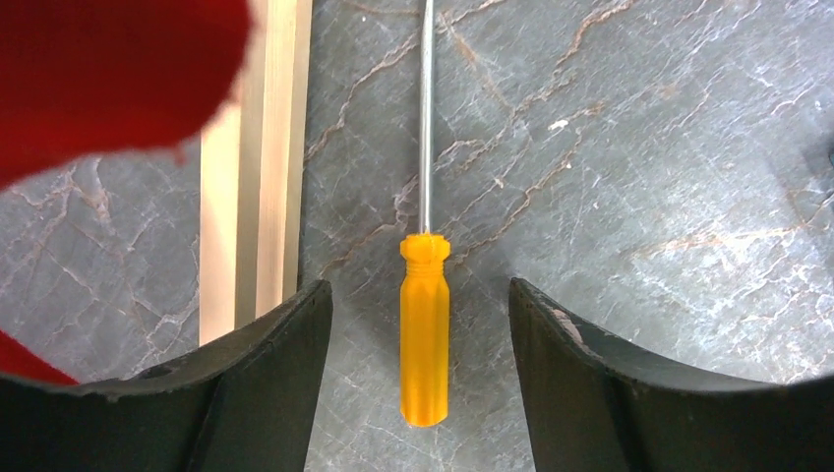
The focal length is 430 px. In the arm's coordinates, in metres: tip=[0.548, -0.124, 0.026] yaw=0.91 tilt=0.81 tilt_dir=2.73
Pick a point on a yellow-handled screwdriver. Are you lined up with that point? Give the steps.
Yellow-handled screwdriver: at (424, 248)
Where the gripper would land if lowered vertically: (418, 290)
Gap right in the image: about 0.003 m
Gap up in the image: about 0.015 m
Image right, in the arm's axes = (cos(yaw), sin(yaw)) = (cos(0.91), sin(0.91)) = (0.614, 0.790)
Image up, in the arm's axes = (-sin(yaw), cos(yaw)) = (-0.790, 0.614)
Move = gap right * image right + gap up * image up = 0.003 * (0.614, 0.790) + 0.015 * (-0.790, 0.614) = (-0.010, 0.012) m
Target = tip + move = (0.548, -0.124) + (-0.010, 0.012) = (0.538, -0.112) m
Distance to move = sqrt((-0.010)^2 + 0.012^2) = 0.016 m
Lined up (within 0.02 m)? 0.016 < 0.02, so yes
